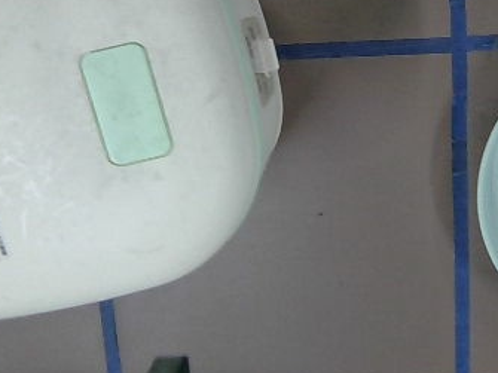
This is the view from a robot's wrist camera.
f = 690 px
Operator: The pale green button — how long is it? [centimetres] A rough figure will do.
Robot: 4 cm.
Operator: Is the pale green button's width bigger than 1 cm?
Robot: Yes.
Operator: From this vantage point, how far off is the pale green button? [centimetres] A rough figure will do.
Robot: 26 cm.
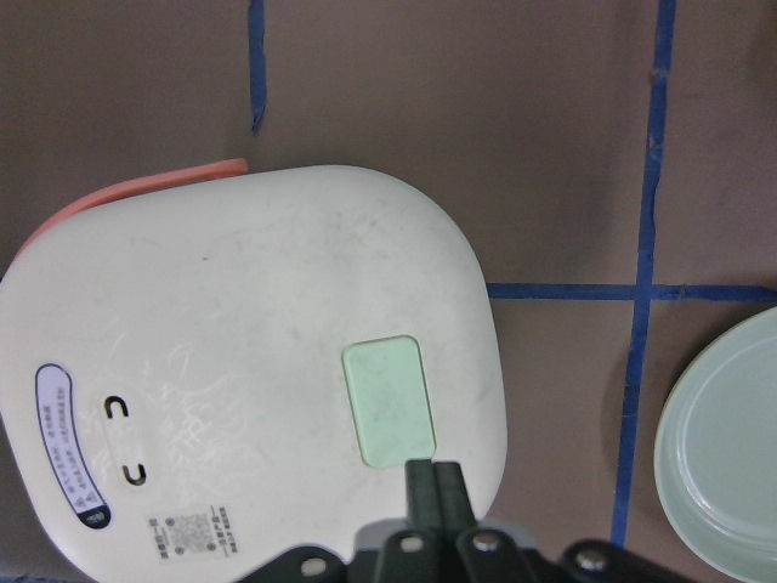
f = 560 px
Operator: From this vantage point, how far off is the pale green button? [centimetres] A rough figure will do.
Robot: 18 cm.
